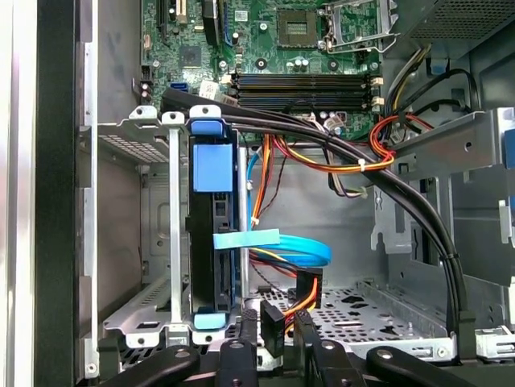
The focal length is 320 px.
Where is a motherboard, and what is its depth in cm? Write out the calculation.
Pixel: (269, 56)
Endpoints: (142, 70), (380, 70)
Size in pixels = 380 - 142 = 238 px
Real size ≈ 24.4 cm
Depth = focal length * real size / size in pixels = 320 * 24.4 / 238 = 32.8 cm
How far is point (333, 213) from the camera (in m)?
0.340
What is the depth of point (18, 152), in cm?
32.4
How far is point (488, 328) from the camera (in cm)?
19.3
